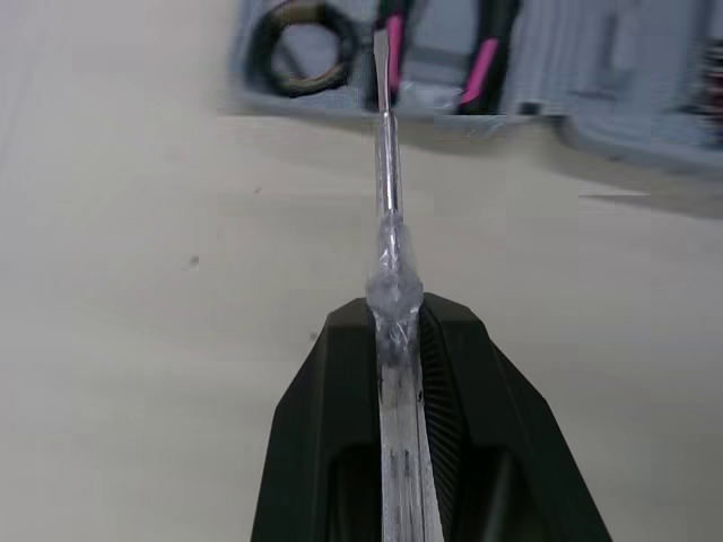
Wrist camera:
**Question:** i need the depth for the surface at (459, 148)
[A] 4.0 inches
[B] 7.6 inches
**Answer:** [B]

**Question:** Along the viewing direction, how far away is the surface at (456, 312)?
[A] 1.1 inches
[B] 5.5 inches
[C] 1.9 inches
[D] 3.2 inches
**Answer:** [D]

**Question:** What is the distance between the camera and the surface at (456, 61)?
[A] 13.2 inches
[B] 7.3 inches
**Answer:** [B]

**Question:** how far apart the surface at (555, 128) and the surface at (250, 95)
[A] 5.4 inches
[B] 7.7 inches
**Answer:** [A]

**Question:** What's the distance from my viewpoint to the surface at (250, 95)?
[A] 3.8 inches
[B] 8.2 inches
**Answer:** [B]

